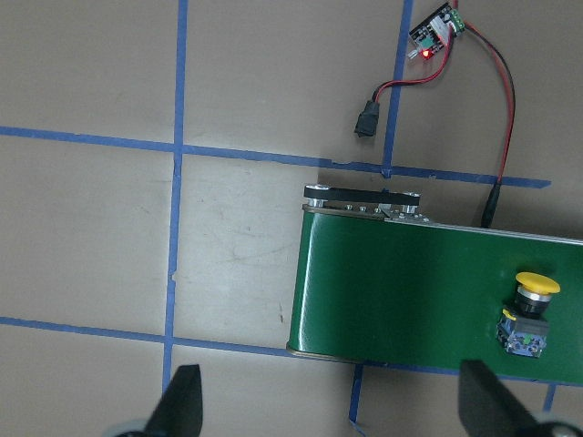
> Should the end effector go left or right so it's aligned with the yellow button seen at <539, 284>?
Right.
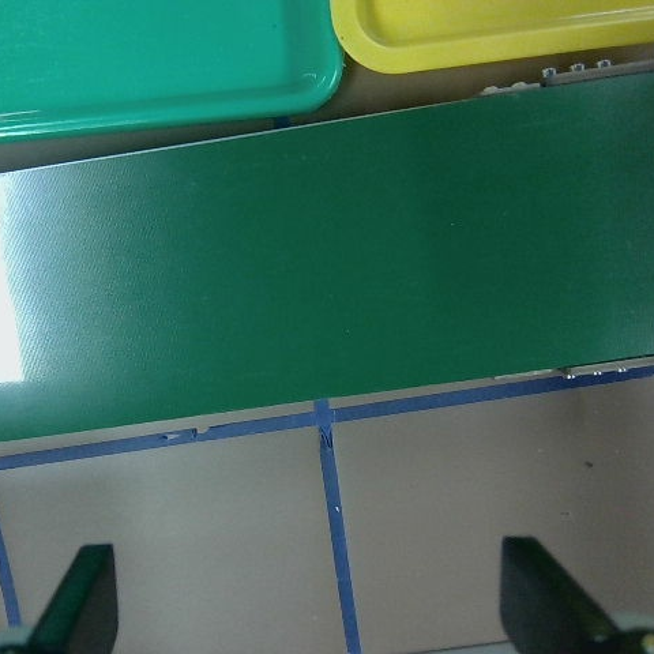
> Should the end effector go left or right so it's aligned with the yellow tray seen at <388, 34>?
Right.
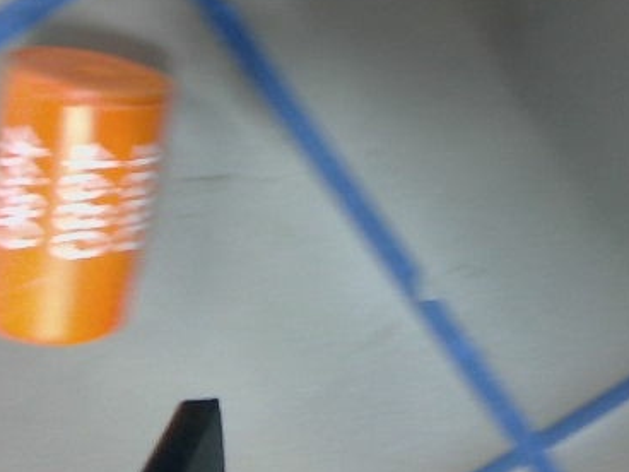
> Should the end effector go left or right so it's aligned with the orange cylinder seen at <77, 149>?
Left.
